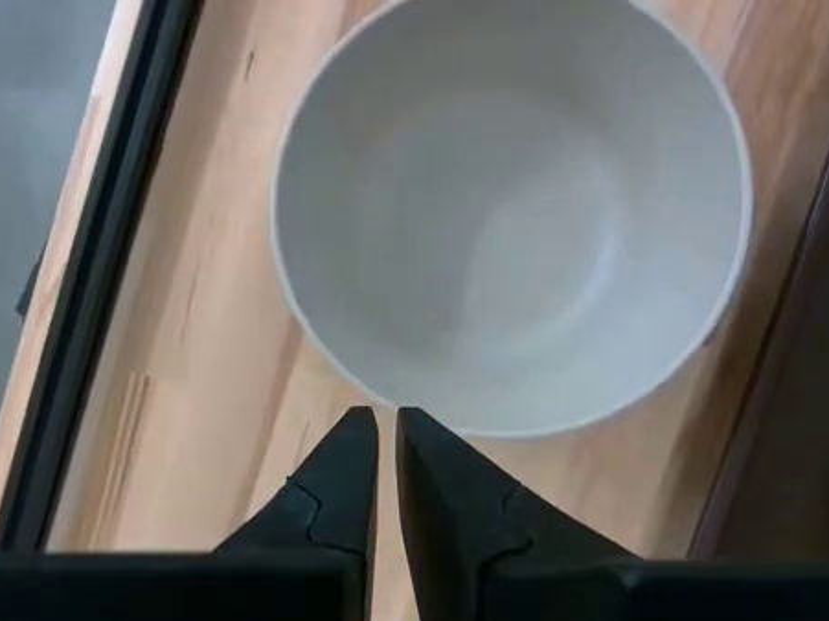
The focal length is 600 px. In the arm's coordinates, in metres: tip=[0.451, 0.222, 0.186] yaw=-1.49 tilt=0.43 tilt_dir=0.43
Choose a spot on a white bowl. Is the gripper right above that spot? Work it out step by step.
White bowl: at (511, 186)
Going straight down, the gripper lands at: (419, 394)
Gap right in the picture ≈ 0.044 m
Gap up in the picture ≈ 0.096 m
Picture right, in the arm's axes = (cos(yaw), sin(yaw)) = (cos(-1.49), sin(-1.49)) = (0.081, -0.997)
Picture up, in the arm's axes = (-sin(yaw), cos(yaw)) = (0.997, 0.081)
Move = gap right × picture right + gap up × picture up = 0.044 × (0.081, -0.997) + 0.096 × (0.997, 0.081) = (0.099, -0.036) m
Target = tip + move = (0.451, 0.222) + (0.099, -0.036) = (0.550, 0.186) m
Distance to move = √(0.099² + (-0.036)²) = 0.105 m
Lined up (within 0.02 m)? 0.105 ≥ 0.02, so no
